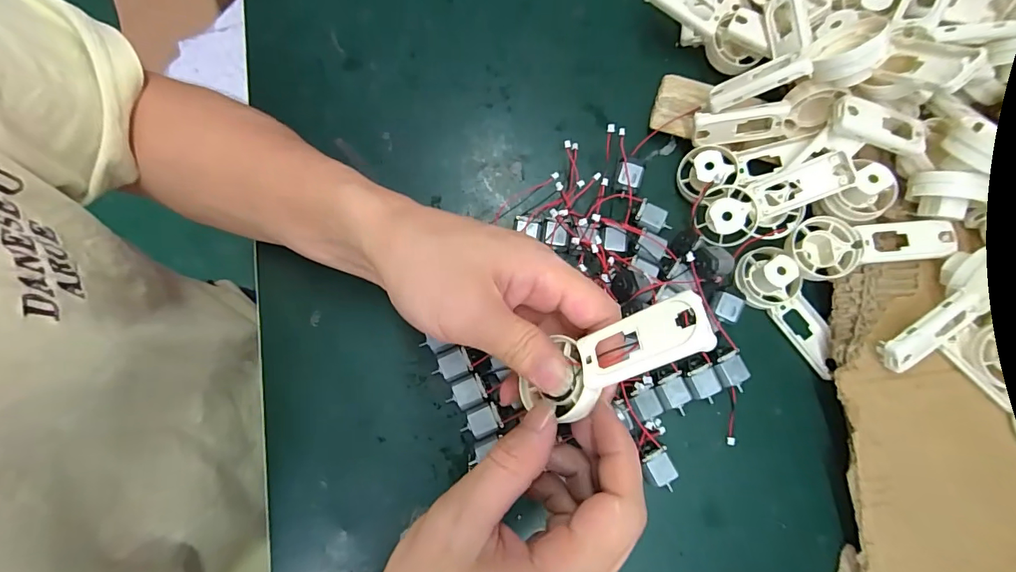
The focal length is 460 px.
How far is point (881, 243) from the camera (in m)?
0.281
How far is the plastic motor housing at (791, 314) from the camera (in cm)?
29.9
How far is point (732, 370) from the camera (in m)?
0.286
